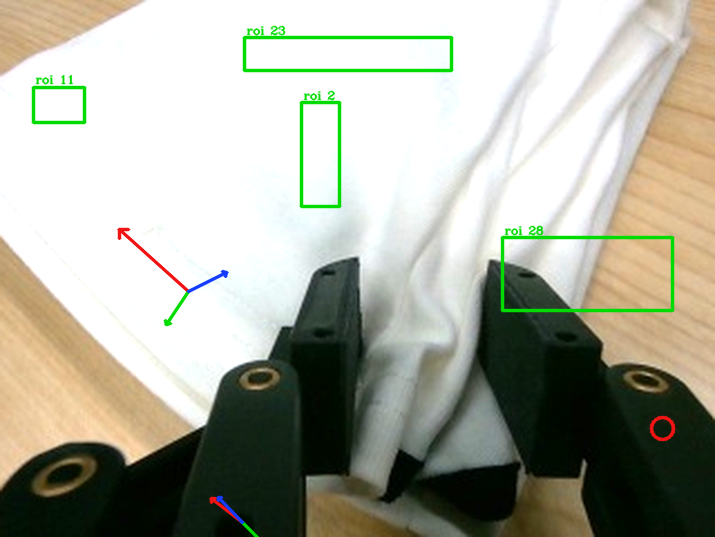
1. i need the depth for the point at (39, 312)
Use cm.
13.4 cm.
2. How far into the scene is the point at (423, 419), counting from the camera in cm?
8.6 cm.
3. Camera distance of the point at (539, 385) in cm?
7.0 cm.
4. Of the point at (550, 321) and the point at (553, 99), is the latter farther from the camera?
Yes.
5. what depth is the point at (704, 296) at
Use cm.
11.2 cm.
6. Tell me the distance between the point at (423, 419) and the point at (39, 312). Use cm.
11.0 cm.
